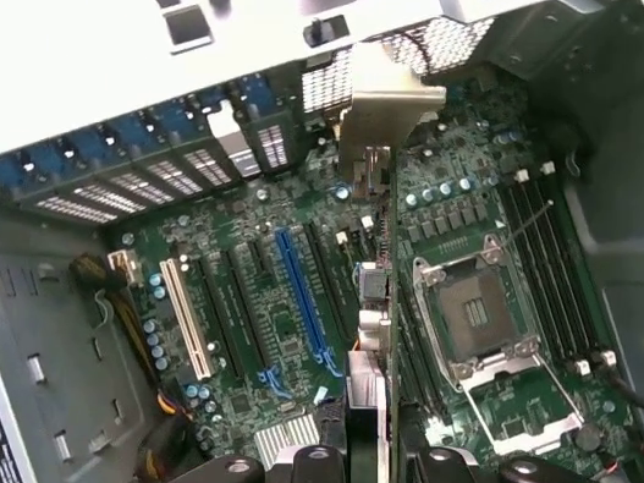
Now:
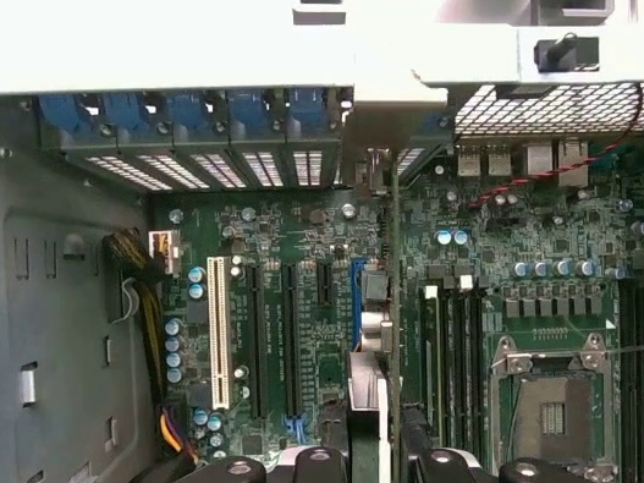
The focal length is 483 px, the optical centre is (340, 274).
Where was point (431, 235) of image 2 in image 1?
[333, 194]
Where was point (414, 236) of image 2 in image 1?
[320, 199]
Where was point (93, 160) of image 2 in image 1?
[41, 205]
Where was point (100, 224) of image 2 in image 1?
[65, 254]
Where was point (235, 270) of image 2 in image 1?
[184, 267]
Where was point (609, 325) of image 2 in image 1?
[499, 225]
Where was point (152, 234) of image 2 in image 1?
[110, 255]
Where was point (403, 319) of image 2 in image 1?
[332, 268]
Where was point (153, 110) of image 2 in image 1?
[71, 154]
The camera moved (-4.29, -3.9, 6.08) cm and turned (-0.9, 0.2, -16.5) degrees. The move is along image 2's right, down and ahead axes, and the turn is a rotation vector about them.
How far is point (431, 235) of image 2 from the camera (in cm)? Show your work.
Match in image 1: (333, 194)
Lens distortion: small
Corrected for the turn = (333, 194) rotated by (0.9, -0.2, 16.5) degrees = (355, 187)
Shift in x = 355 - 431 = -76 px
Pixels from centre = 355 - 340 = 15 px
Depth = (focal length · move right - pixels from centre · move ahead) / shift = (483 · (-4.29) - 15 · 6.08) / (-76) = (-2072.07 - 91.2) / (-76) = -2163.27 / (-76) = 28.5 cm
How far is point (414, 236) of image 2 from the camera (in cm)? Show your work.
Match in image 1: (320, 199)
Lens distortion: small
Corrected for the turn = (320, 199) rotated by (0.9, -0.2, 16.5) degrees = (342, 188)
Shift in x = 342 - 414 = -72 px
Pixels from centre = 342 - 340 = 2 px
Depth = (focal length · move right - pixels from centre · move ahead) / shift = (483 · (-4.29) - 2 · 6.08) / (-72) = (-2072.07 - 12.16) / (-72) = -2084.23 / (-72) = 28.9 cm
